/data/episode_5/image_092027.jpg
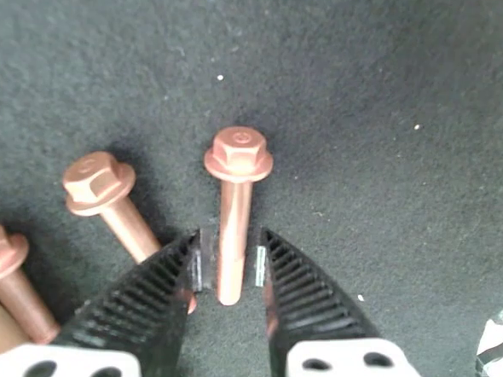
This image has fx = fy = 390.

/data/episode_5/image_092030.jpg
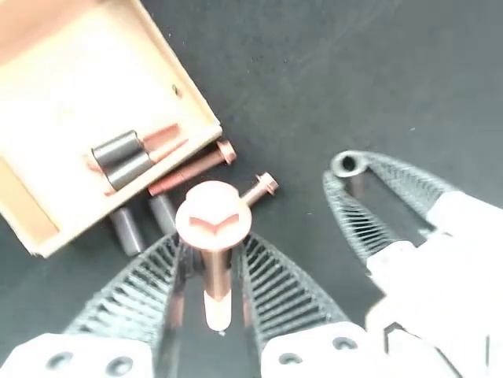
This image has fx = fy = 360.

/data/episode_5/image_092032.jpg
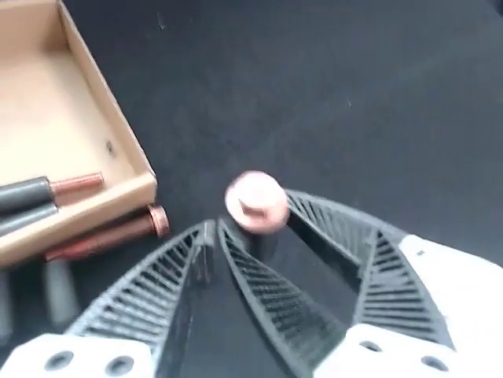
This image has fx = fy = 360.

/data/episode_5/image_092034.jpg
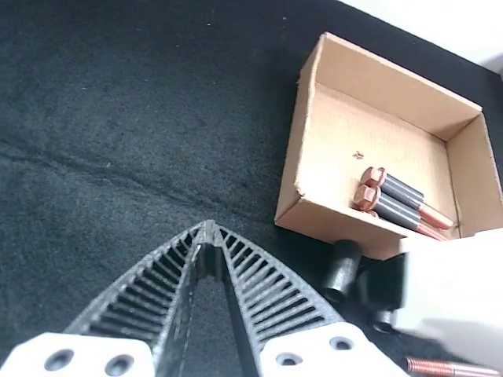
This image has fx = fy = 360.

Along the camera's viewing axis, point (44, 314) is 15.6 cm out.
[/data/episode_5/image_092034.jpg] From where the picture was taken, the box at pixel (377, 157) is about 28.1 cm away.
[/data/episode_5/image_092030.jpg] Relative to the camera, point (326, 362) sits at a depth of 7.2 cm.
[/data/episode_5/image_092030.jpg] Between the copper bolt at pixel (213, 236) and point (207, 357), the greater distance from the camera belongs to point (207, 357).
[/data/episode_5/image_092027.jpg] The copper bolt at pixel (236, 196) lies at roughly 12.8 cm from the camera.
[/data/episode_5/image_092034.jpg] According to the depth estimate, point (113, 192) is 19.4 cm from the camera.
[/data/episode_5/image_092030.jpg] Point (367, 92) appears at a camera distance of 29.1 cm.
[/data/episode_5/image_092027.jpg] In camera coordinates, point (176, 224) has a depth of 14.4 cm.
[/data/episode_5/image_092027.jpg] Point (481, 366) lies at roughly 25.9 cm from the camera.
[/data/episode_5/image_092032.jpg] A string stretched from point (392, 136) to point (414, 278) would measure 26.5 cm.
